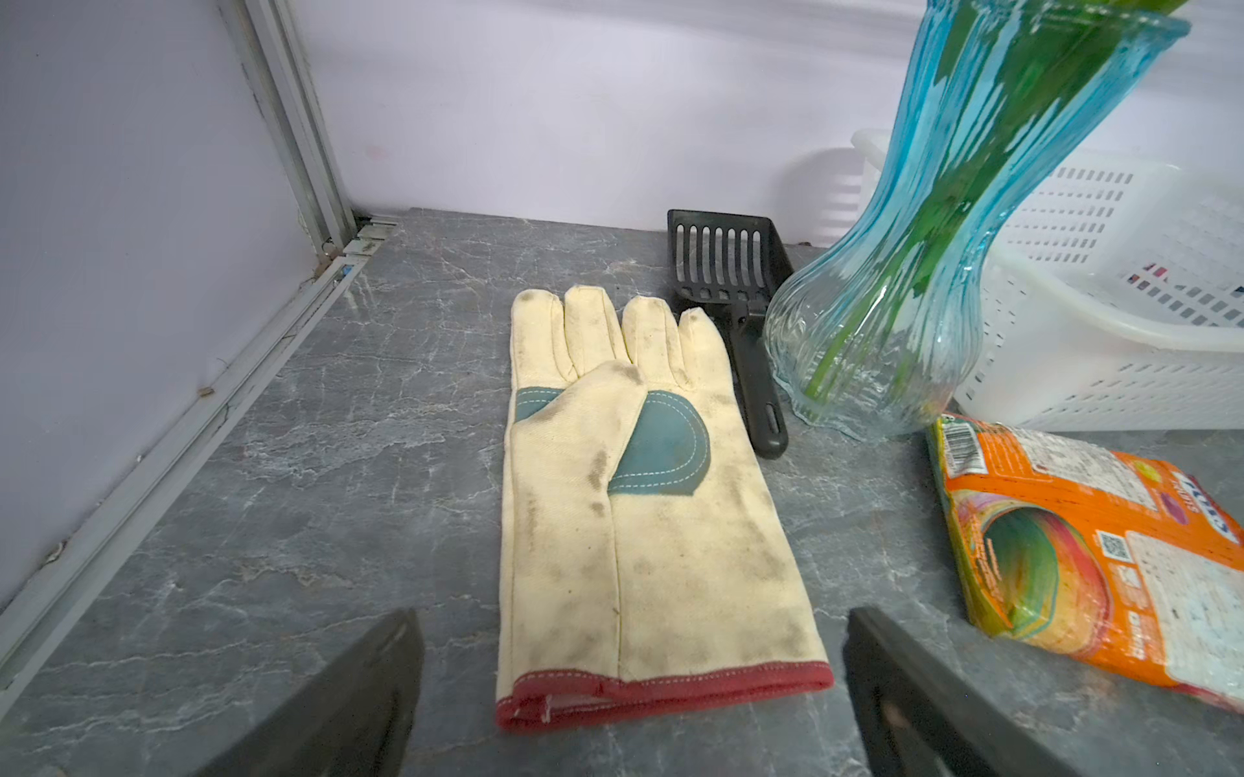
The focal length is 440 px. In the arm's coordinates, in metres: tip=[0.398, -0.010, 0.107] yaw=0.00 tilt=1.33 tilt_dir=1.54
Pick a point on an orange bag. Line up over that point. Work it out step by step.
Orange bag: at (1099, 554)
Going straight down, the gripper lands at: (603, 743)
Offset right in the image ≈ 0.224 m
Offset up in the image ≈ 0.062 m
Image right, in the arm's axes = (cos(yaw), sin(yaw)) = (cos(0.00), sin(0.00)) = (1.000, 0.000)
Image up, in the arm's axes = (-sin(yaw), cos(yaw)) = (0.000, 1.000)
Move = offset right × image right + offset up × image up = 0.224 × (1.000, 0.000) + 0.062 × (0.000, 1.000) = (0.224, 0.062) m
New position = tip + move = (0.398, -0.010) + (0.224, 0.062) = (0.622, 0.052) m
Length of the move = √(0.224² + 0.062²) = 0.232 m
Already lined up (within 0.02 m)? 0.232 ≥ 0.02, so no
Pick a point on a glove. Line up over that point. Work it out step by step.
Glove: at (658, 610)
Going straight down, the gripper lands at: (603, 743)
Offset right in the image ≈ 0.021 m
Offset up in the image ≈ 0.040 m
Image right, in the arm's axes = (cos(yaw), sin(yaw)) = (cos(0.00), sin(0.00)) = (1.000, 0.000)
Image up, in the arm's axes = (-sin(yaw), cos(yaw)) = (0.000, 1.000)
Move = offset right × image right + offset up × image up = 0.021 × (1.000, 0.000) + 0.040 × (0.000, 1.000) = (0.021, 0.040) m
New position = tip + move = (0.398, -0.010) + (0.021, 0.040) = (0.419, 0.030) m
Length of the move = √(0.021² + 0.040²) = 0.045 m
Already lined up (within 0.02 m)? 0.045 ≥ 0.02, so no
